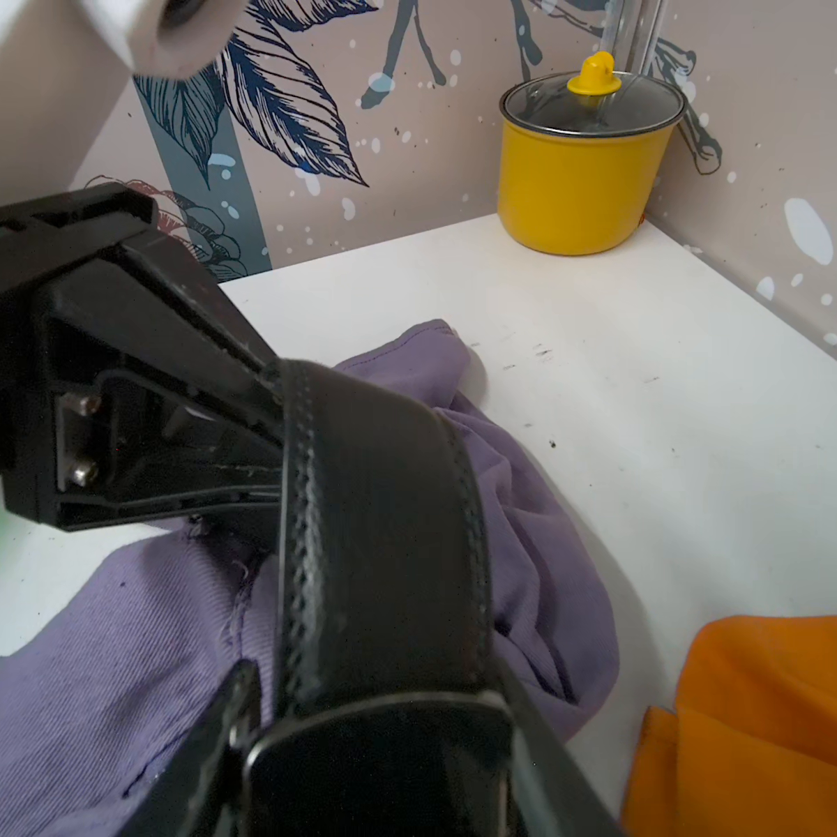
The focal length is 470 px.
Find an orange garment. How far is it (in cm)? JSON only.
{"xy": [817, 734], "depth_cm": 22.1}
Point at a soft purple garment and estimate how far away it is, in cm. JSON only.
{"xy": [91, 702], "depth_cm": 13.7}
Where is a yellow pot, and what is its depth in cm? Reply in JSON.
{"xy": [589, 123], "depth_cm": 43.4}
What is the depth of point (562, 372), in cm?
41.0
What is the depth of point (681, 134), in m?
0.53
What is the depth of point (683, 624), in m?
0.28
